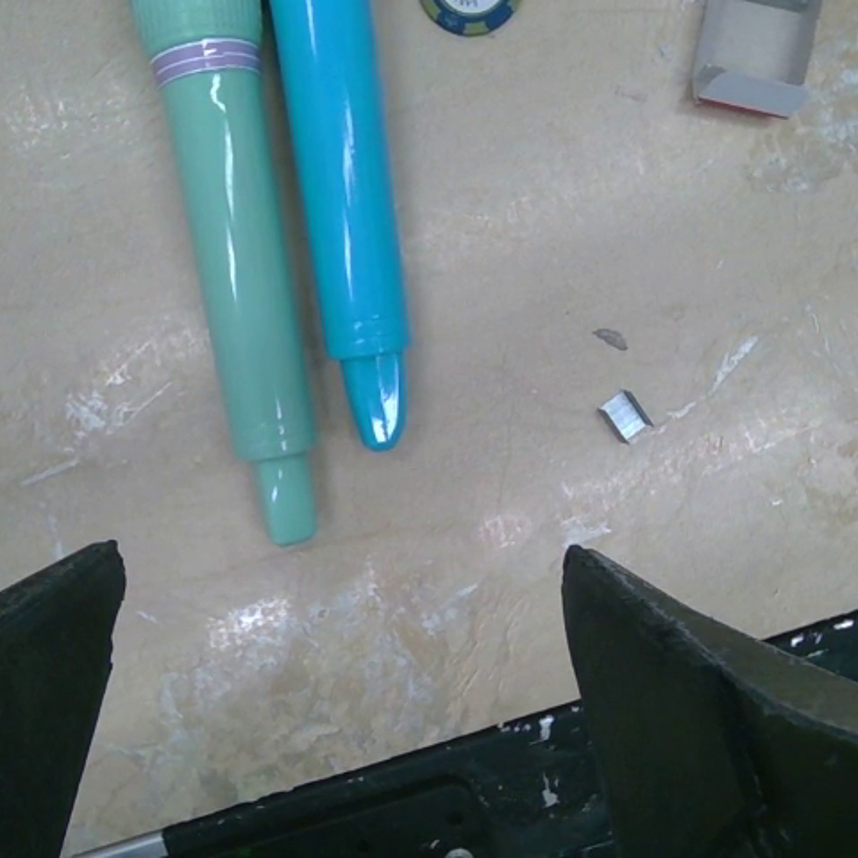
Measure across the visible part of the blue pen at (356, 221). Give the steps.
Real span ≈ 3.0 cm
Opposite edges: (308, 228), (395, 216)
Span in the image = √((395 - 308)² + (228 - 216)²) = 88 px
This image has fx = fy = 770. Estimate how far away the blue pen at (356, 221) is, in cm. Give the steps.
Distance = focal length × real span / span in the image = 770 × 3.0 / 88 = 26.2 cm
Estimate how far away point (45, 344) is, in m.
0.30
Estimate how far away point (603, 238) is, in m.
0.29
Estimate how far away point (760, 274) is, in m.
0.30
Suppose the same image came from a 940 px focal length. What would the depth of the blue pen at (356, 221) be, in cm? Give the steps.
Distance = focal length × real span / span in the image = 940 × 3.0 / 88 = 32.0 cm
